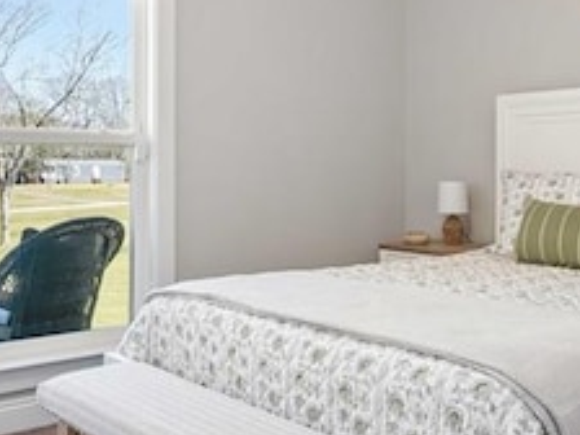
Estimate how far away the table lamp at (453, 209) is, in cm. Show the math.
Opposite edges: (453, 180), (453, 246)
Actual size ≈ 36.5 cm
Size in pixels = 246 − 180 = 66 px
Focal length ≈ 740 px
Depth = focal length × actual size ÷ size in pixels = 740 × 36.5 ÷ 66 = 409.2 cm
